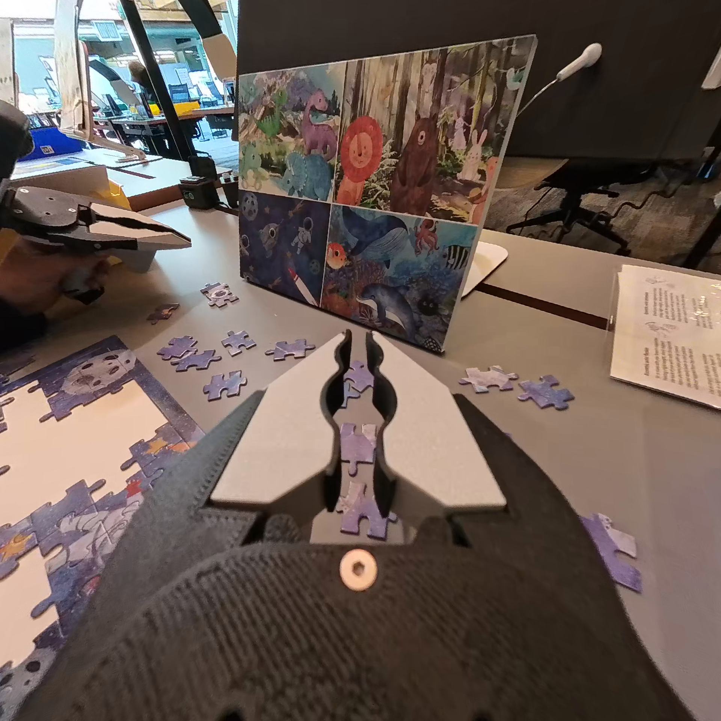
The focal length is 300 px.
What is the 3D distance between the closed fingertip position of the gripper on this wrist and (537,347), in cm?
21.2

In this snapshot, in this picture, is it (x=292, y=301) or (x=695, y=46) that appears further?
(x=292, y=301)

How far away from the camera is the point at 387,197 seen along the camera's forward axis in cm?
27.2

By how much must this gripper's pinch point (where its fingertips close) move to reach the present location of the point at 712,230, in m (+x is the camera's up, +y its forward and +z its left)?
(0.521, 1.095, -1.451)

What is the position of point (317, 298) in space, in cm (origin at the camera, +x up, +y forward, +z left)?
(7.2, 35.1, 5.0)

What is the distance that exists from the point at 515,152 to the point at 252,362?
0.286 meters

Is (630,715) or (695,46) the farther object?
(695,46)

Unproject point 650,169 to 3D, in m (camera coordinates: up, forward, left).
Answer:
(0.947, 1.503, -1.439)

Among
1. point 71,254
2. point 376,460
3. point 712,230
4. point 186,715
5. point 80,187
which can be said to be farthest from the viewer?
point 712,230

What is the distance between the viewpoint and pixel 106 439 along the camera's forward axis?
24.4 centimetres

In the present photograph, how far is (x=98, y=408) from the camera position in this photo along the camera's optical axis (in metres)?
0.269

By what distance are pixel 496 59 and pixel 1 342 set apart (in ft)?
1.767

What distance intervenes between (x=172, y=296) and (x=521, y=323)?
1.415 feet

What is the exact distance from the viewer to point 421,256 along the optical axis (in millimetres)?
268

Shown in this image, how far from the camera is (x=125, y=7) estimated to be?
1099 mm

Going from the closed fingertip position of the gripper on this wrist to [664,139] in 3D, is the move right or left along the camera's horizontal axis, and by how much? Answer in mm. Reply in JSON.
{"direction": "right", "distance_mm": 191}

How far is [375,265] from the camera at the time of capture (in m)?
0.297

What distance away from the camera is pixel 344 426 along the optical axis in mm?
236

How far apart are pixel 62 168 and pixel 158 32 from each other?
656.7 cm

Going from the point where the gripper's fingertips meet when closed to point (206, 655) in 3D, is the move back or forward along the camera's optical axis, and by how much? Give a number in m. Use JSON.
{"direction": "back", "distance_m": 0.112}

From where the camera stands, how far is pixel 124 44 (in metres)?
4.562

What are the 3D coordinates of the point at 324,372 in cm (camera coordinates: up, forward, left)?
(-0.4, 10.3, 1.2)

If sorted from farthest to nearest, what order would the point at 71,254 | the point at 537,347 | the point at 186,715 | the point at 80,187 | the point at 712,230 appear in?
1. the point at 712,230
2. the point at 80,187
3. the point at 71,254
4. the point at 537,347
5. the point at 186,715

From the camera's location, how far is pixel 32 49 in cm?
401.7

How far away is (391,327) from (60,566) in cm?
28.8

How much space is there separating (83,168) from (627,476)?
635mm

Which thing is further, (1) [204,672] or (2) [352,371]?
(2) [352,371]
